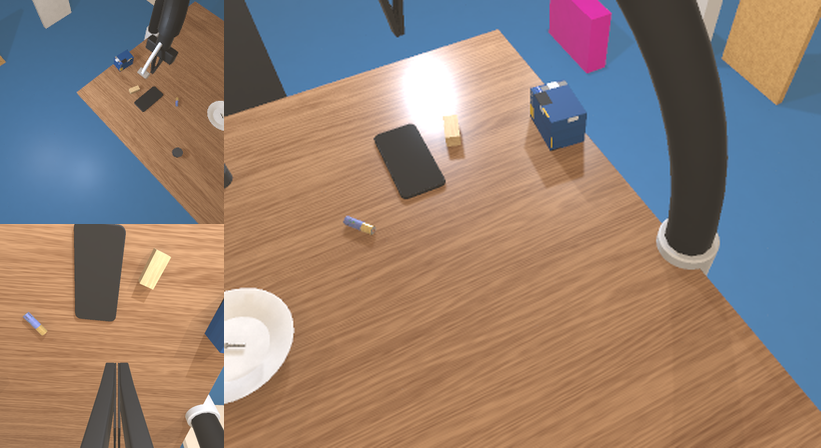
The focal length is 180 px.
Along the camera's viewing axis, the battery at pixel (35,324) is 34.9 cm out.
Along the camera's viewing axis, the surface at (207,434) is 43.1 cm out.
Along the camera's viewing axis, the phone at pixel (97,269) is 29.9 cm out.
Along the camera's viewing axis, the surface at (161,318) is 35.3 cm out.
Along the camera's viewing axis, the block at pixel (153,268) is 28.4 cm out.
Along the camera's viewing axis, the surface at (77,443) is 60.2 cm out.
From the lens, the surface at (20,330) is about 37.3 cm away.
